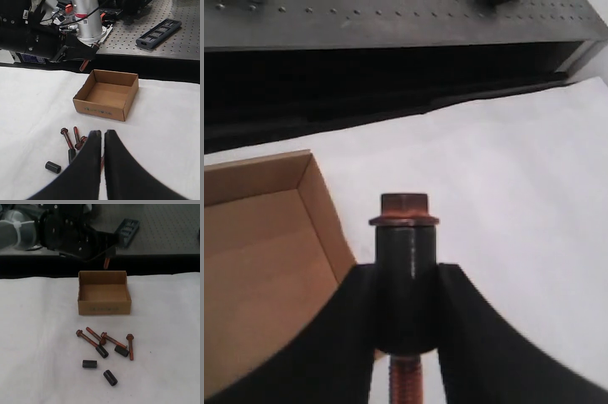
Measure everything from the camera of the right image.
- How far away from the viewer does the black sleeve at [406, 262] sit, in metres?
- 0.11 metres
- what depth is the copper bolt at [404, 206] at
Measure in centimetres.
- 11 centimetres
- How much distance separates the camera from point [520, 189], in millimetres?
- 464 millimetres
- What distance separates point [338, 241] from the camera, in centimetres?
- 30 centimetres
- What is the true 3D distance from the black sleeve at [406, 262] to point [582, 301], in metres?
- 0.37 metres
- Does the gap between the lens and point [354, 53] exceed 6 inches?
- yes
